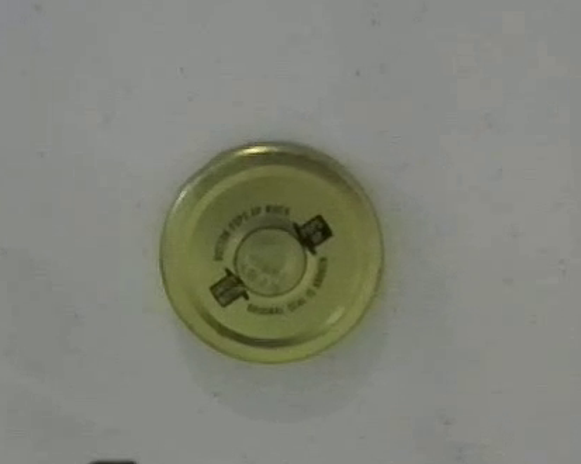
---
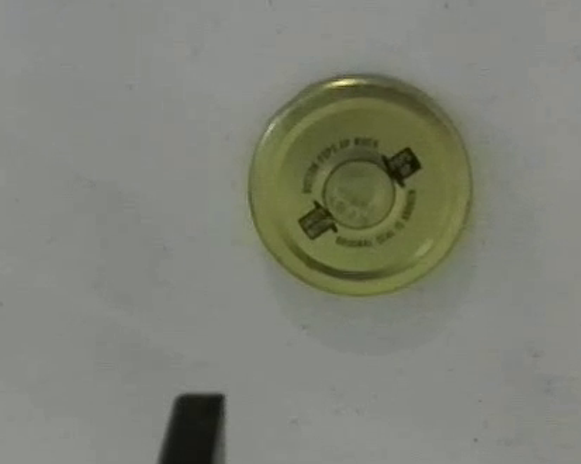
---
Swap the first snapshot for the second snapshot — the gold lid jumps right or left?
right
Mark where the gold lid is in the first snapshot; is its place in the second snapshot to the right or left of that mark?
right
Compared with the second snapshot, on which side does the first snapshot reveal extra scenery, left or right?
right
